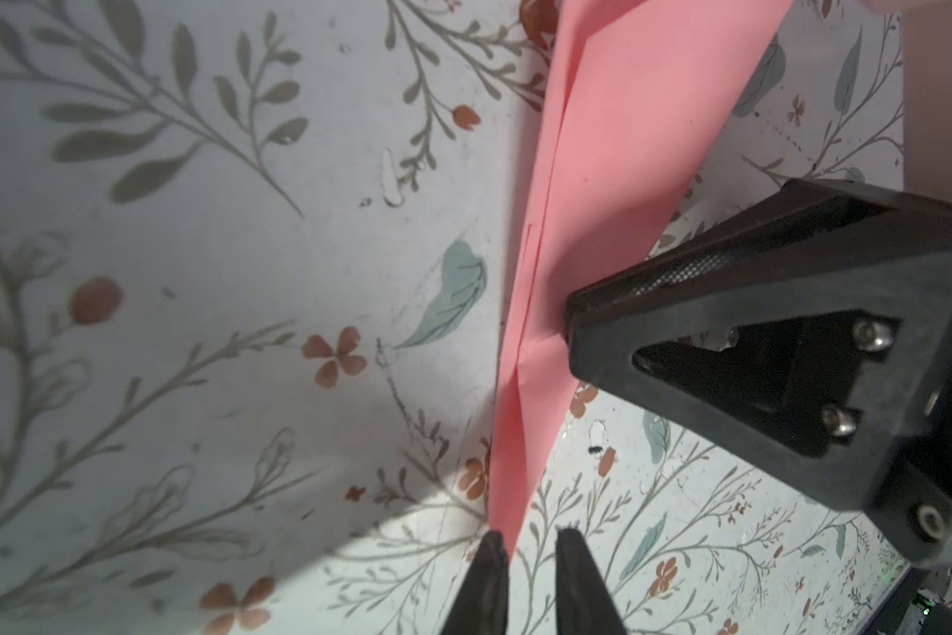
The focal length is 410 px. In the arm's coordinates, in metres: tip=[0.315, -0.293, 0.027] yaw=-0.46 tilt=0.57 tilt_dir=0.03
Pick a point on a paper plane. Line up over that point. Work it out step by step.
Paper plane: at (618, 111)
Where the gripper would land: (485, 492)
Offset right in the image: about 0.039 m
Offset up in the image: about 0.096 m
Image right, in the arm's axes = (cos(yaw), sin(yaw)) = (cos(-0.46), sin(-0.46)) = (0.896, -0.444)
Image up, in the arm's axes = (-sin(yaw), cos(yaw)) = (0.444, 0.896)
Move = offset right * image right + offset up * image up = 0.039 * (0.896, -0.444) + 0.096 * (0.444, 0.896) = (0.078, 0.069) m
Target = tip + move = (0.315, -0.293) + (0.078, 0.069) = (0.393, -0.224) m
Distance to move = sqrt(0.078^2 + 0.069^2) = 0.104 m
Lined up to begin with (within 0.02 m)? 0.104 >= 0.02, so no
